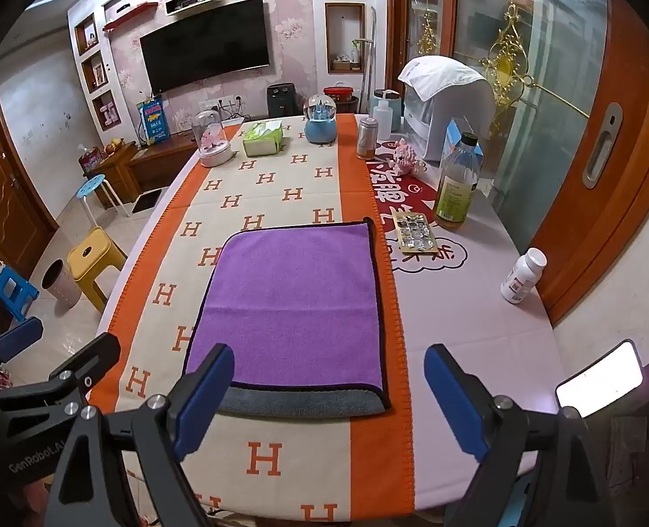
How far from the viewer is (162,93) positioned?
5.654 ft

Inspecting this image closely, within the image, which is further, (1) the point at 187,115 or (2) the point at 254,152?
(1) the point at 187,115

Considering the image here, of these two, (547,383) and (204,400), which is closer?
(204,400)

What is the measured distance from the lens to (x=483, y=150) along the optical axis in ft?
1.926

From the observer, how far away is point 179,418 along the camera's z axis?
6.4 cm

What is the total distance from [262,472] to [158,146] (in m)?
2.564

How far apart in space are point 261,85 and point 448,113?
1897mm

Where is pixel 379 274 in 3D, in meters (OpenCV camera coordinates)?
(0.091, 0.018, 0.443)

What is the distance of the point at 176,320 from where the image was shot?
402mm

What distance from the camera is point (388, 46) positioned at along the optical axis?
117.9 cm

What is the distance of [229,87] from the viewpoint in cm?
181.4

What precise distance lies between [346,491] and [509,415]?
11.26 inches

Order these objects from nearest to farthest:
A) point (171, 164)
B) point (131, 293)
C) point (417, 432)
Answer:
point (417, 432) → point (131, 293) → point (171, 164)

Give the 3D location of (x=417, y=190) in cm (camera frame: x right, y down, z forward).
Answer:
(22.0, -17.5, 59.8)

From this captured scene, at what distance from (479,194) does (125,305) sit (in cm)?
85.6

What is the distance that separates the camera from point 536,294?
0.396 meters

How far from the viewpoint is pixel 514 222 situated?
2.120 ft

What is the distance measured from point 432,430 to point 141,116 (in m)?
2.854

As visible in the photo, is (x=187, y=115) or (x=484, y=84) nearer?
(x=484, y=84)

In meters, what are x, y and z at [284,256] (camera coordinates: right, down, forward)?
(-0.070, -0.013, 0.473)

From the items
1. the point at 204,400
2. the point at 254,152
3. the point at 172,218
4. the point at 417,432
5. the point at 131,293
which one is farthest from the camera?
the point at 254,152

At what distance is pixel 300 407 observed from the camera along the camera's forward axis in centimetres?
29.5

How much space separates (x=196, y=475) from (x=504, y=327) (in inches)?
20.28
